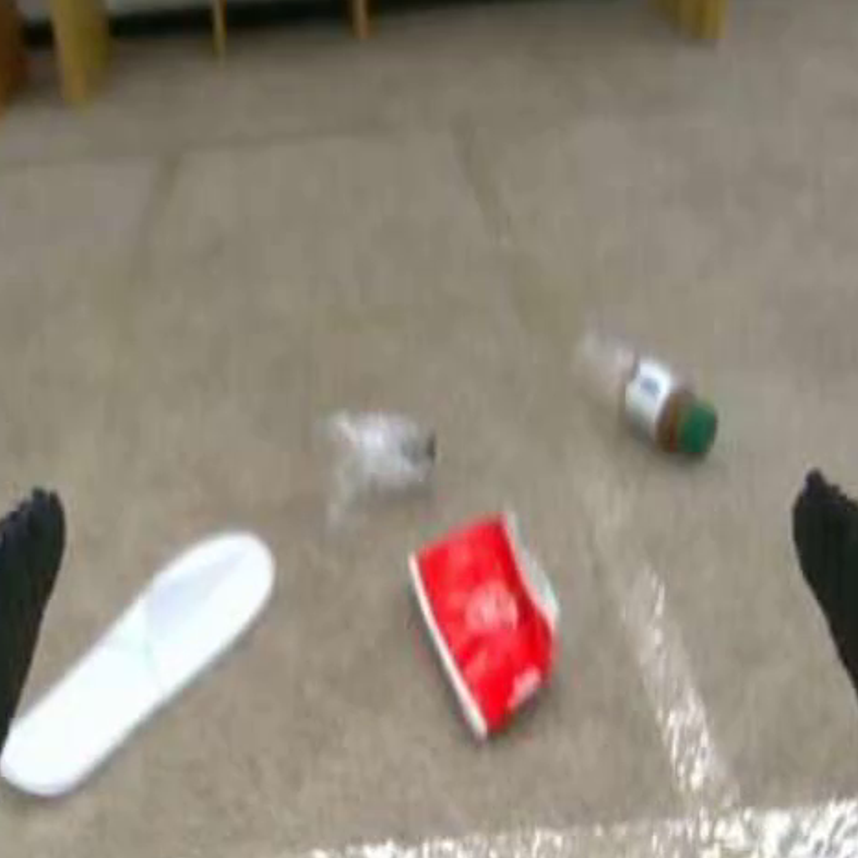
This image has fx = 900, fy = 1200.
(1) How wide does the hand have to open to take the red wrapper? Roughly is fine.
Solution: It measures about 102 mm.
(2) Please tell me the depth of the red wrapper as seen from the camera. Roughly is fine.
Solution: It's 735 mm away.
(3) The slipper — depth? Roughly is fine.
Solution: Estimated at 759 mm.
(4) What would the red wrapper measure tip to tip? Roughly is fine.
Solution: Around 152 mm, longest side.
